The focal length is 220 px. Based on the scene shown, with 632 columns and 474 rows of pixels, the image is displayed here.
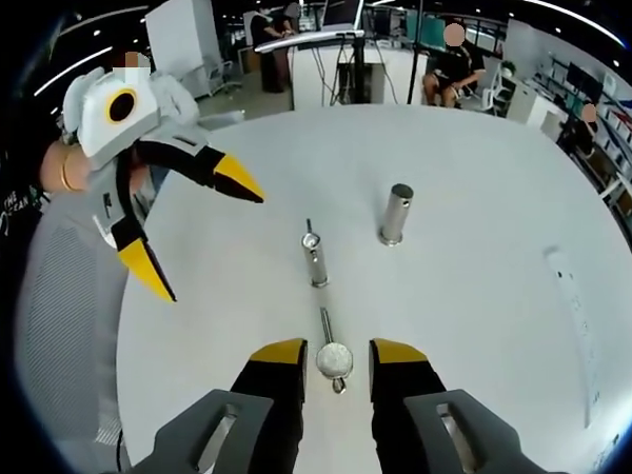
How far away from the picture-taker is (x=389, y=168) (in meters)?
0.292

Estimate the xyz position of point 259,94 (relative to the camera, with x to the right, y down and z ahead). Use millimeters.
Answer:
(-853, -2098, 2723)

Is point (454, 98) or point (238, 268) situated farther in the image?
point (454, 98)

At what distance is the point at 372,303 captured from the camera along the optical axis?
18.6 cm

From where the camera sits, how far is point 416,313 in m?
0.175

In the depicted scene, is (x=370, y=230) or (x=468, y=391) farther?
(x=370, y=230)

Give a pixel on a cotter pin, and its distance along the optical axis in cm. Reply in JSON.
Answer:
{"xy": [327, 328], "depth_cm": 17.7}

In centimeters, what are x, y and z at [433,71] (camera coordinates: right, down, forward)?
(105.7, -154.9, 141.4)

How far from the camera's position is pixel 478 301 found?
170 millimetres

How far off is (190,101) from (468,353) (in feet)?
3.547

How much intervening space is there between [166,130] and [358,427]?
0.293m

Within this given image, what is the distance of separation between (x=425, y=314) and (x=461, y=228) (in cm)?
12.1

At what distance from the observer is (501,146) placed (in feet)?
1.098

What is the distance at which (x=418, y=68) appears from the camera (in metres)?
1.362

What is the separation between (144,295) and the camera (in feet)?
0.677

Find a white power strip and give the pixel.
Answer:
[572,301]

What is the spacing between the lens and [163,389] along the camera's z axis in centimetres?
14.3

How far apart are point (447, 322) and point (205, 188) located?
13.94 inches

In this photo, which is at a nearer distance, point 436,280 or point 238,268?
point 436,280
